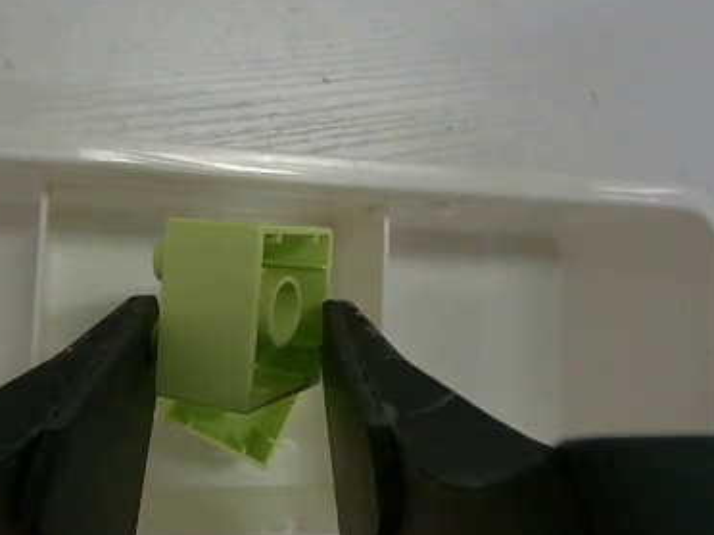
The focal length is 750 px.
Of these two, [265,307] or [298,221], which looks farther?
[298,221]

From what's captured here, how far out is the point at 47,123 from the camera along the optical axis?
0.689 ft

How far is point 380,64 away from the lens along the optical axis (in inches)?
9.70

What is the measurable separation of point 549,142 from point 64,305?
0.558 feet

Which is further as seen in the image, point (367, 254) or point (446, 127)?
point (446, 127)

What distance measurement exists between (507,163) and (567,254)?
1.42 inches

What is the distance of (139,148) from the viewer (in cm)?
15.8

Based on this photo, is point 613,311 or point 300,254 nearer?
point 300,254

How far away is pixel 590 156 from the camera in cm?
27.2

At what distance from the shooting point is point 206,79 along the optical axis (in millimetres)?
226

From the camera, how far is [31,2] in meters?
0.21

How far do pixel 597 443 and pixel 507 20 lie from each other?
249mm

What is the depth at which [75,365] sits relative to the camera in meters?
0.10

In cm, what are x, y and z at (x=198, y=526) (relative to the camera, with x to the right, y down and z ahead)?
(-4.7, 7.7, 22.2)

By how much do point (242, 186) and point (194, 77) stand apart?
6.7 cm

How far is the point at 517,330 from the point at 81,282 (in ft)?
0.46

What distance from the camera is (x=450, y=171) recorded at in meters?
0.18

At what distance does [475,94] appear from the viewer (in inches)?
10.14

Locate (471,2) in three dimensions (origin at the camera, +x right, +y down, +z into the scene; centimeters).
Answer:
(3.9, -9.1, 25.8)

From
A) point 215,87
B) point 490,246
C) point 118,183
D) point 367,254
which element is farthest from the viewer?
point 490,246

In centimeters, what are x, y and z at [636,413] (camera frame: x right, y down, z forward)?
(8.2, 4.3, 23.2)

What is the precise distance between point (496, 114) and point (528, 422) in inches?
4.10

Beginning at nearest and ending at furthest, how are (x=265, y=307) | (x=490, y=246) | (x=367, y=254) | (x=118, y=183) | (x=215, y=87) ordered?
(x=265, y=307), (x=118, y=183), (x=367, y=254), (x=215, y=87), (x=490, y=246)
